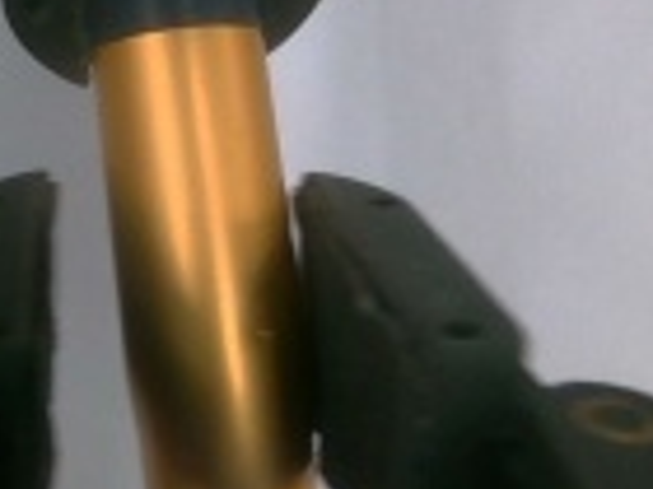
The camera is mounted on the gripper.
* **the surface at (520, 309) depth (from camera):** 7 in
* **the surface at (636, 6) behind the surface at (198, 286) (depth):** 4 in
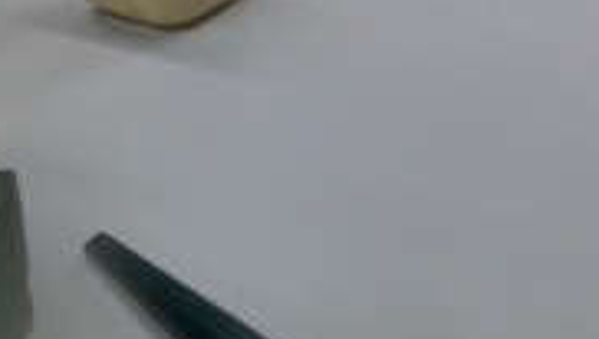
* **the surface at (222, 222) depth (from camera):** 10 in
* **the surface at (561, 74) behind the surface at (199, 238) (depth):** 3 in
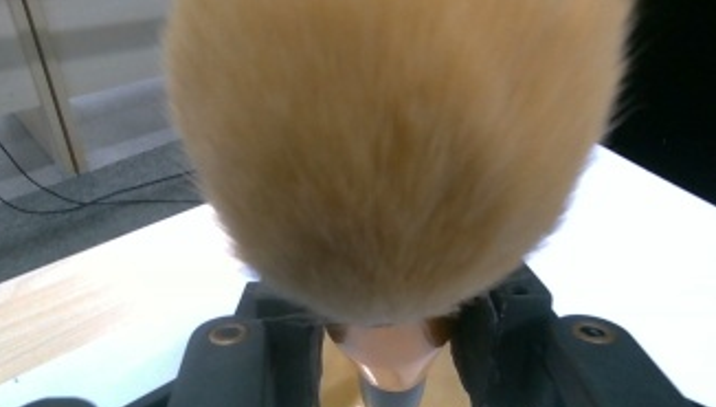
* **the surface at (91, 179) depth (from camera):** 54 in
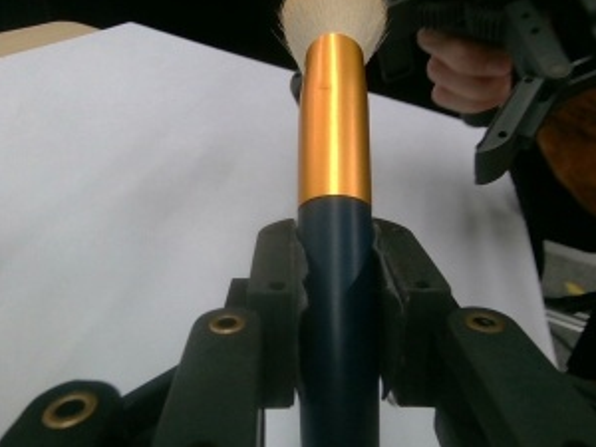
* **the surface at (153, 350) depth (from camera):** 8 in
